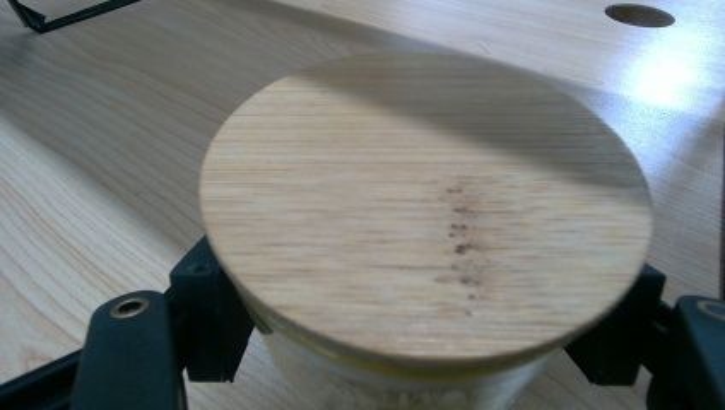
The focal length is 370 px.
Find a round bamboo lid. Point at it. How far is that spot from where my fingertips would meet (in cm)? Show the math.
Where the fingertips would meet: pixel (390, 233), depth: about 11.2 cm
Round bamboo lid: pixel (428, 205), depth: about 4.4 cm
Ahead = object depth - fingertip depth = 4.4 - 11.2 = -6.8 cm
Right of the fingertips: about -0.1 cm
Down from the fingertips: about -0.8 cm
Total distance = sqrt(ahead^2 + right^2 + down^2) = sqrt((-6.8)^2 + (-0.1)^2 + (-0.8)^2) = 6.8 cm
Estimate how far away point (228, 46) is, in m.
0.27
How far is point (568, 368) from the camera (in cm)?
11.3
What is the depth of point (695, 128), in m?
0.20
